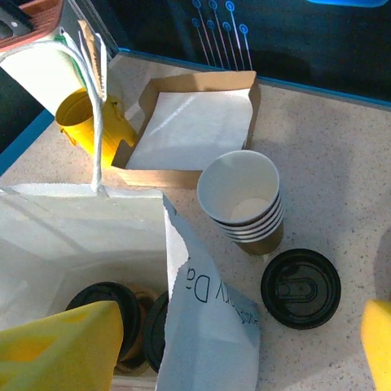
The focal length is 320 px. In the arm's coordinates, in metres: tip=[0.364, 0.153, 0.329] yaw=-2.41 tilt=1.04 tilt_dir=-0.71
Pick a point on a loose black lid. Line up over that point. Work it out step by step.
Loose black lid: at (301, 288)
Going straight down, the gripper lands at: (301, 377)
Offset right in the picture ~ 0.011 m
Offset up in the picture ~ 0.091 m
Picture right, in the arm's axes = (cos(yaw), sin(yaw)) = (cos(-2.41), sin(-2.41)) = (-0.744, -0.668)
Picture up, in the arm's axes = (-sin(yaw), cos(yaw)) = (0.668, -0.744)
Move = offset right * picture right + offset up * picture up = 0.011 * (-0.744, -0.668) + 0.091 * (0.668, -0.744) = (0.053, -0.075) m
Goal = tip + move = (0.364, 0.153) + (0.053, -0.075) = (0.417, 0.078) m
Length of the move = sqrt(0.053**2 + (-0.075)**2) = 0.092 m
Already lined up (within 0.02 m)? 0.092 >= 0.02, so no
